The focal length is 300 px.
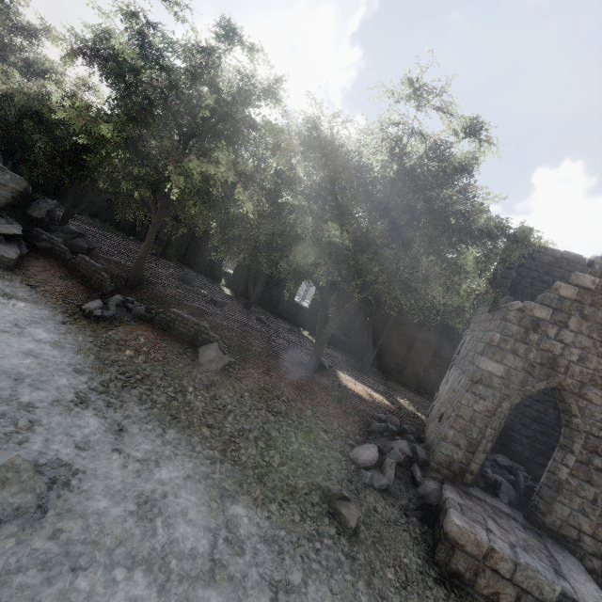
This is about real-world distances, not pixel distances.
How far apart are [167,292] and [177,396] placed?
27.2ft

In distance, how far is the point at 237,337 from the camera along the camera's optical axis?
1396cm

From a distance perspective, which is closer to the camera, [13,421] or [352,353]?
[13,421]

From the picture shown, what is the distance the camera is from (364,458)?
9445 millimetres

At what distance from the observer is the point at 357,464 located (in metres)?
9.38

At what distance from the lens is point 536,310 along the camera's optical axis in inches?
354

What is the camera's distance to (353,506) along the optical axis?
749cm

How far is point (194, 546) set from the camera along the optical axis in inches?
223

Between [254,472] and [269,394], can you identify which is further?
[269,394]

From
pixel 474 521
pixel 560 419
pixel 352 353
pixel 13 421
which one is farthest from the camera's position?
pixel 352 353

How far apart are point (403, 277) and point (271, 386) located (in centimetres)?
636

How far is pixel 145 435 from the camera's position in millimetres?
7496

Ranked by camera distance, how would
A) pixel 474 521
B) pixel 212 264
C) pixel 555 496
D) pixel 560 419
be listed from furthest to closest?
pixel 212 264
pixel 560 419
pixel 555 496
pixel 474 521

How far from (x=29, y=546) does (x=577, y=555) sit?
41.6 feet

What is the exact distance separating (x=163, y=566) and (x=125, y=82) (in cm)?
1574

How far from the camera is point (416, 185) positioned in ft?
36.4

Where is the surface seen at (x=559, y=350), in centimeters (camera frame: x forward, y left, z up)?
(875, -751, -144)

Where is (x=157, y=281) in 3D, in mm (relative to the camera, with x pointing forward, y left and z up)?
(16906, 8057, 1083)

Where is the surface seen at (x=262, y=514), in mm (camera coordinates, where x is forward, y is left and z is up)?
(6785, 859, -4824)

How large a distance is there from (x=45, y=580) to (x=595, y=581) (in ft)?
41.4

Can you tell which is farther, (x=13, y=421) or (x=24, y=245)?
(x=24, y=245)

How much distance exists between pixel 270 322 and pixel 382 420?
11334 millimetres

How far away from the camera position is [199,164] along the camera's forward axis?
10.5 m
